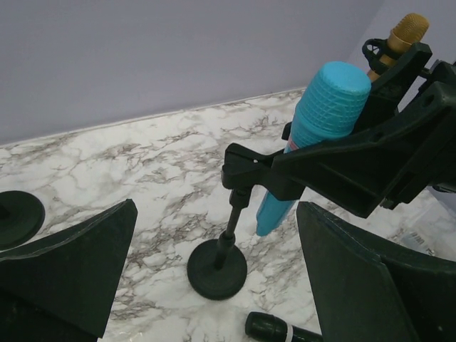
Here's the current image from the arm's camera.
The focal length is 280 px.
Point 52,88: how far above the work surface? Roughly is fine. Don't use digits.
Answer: Eleven centimetres
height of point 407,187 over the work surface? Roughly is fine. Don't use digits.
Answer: Thirty-nine centimetres
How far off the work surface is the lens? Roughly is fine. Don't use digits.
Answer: Fifty-two centimetres
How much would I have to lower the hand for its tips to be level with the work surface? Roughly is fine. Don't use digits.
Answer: Thirty-nine centimetres
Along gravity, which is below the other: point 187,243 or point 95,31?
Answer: Point 187,243
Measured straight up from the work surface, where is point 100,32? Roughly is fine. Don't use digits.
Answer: Twenty-two centimetres
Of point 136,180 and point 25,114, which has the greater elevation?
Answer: Point 25,114
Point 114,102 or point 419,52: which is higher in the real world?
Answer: Point 419,52
